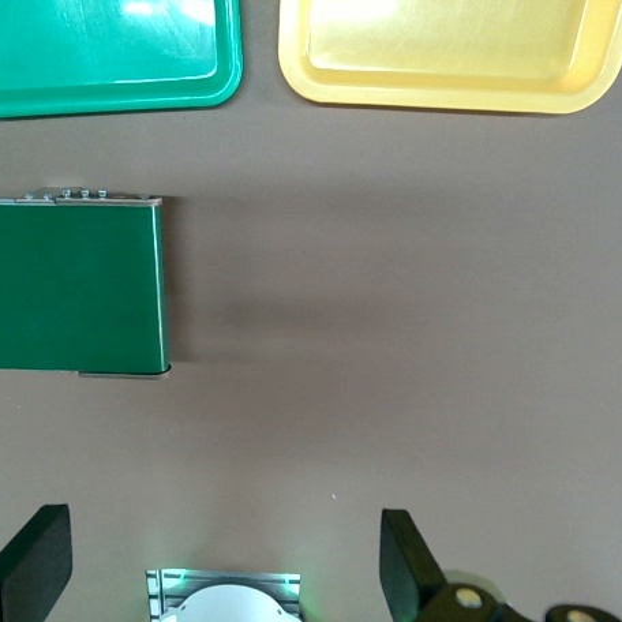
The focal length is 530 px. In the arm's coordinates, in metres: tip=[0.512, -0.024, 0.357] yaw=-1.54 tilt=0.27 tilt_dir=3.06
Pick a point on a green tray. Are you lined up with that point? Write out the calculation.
Green tray: at (6, 57)
Going straight down, the gripper lands at: (260, 248)
Offset right in the image ~ -0.210 m
Offset up in the image ~ 0.166 m
Image right, in the arm's axes = (cos(yaw), sin(yaw)) = (cos(-1.54), sin(-1.54)) = (0.031, -1.000)
Image up, in the arm's axes = (-sin(yaw), cos(yaw)) = (1.000, 0.031)
Move = offset right * image right + offset up * image up = -0.210 * (0.031, -1.000) + 0.166 * (1.000, 0.031) = (0.159, 0.215) m
Goal = tip + move = (0.512, -0.024) + (0.159, 0.215) = (0.671, 0.191) m
Distance to move = sqrt(0.159**2 + 0.215**2) = 0.267 m
Lined up (within 0.02 m)? 0.267 >= 0.02, so no
